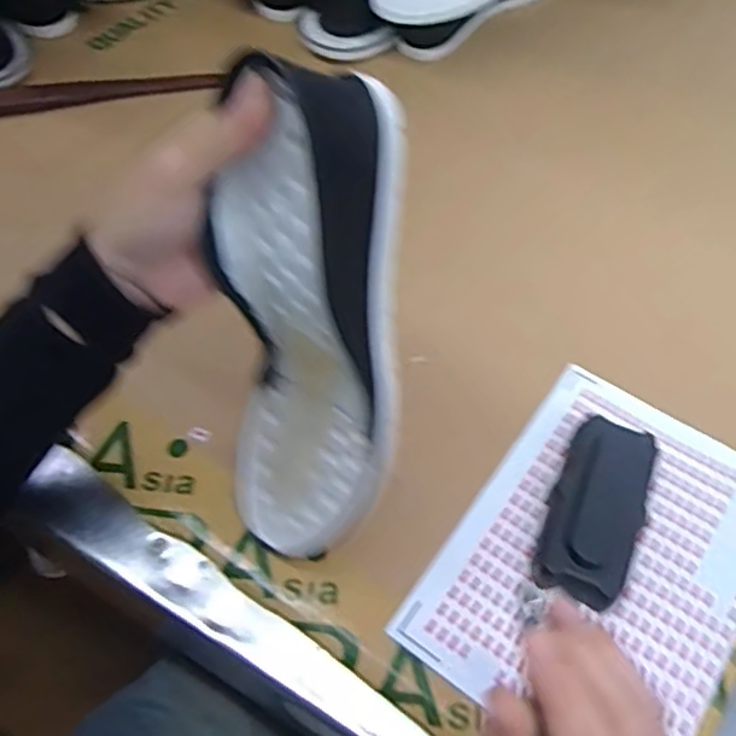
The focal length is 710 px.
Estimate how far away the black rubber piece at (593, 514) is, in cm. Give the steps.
Edge pixels: (624, 427), (568, 595)
Actual span ≈ 9.9 cm
Span in the image = sqrt((624 - 568)^2 + (595 - 427)^2) = 177 px
Distance = focal length * actual span / span in the image = 710 * 9.9 / 177 = 39.7 cm
